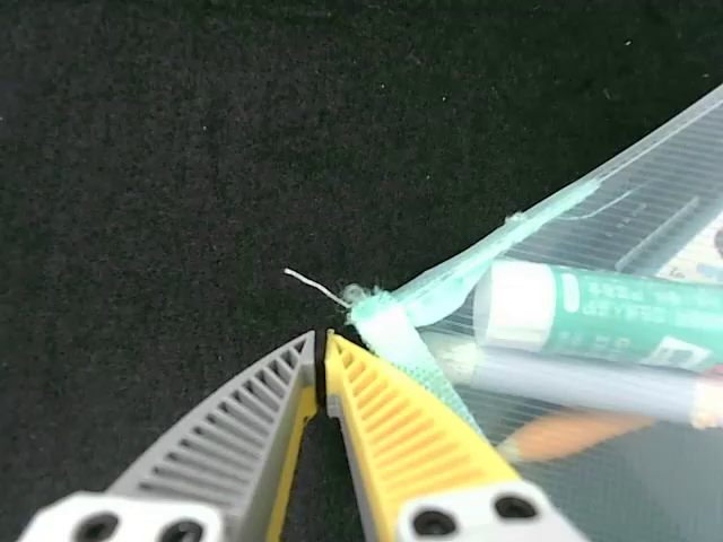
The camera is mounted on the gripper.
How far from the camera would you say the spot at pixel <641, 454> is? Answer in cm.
12.7 centimeters
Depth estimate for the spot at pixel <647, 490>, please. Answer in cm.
12.6 centimeters
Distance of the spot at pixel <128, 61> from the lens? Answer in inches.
6.0 inches
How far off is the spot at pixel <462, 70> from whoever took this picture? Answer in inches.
5.9 inches
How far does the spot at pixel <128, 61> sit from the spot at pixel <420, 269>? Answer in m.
0.105 meters
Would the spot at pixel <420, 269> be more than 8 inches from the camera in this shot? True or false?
false
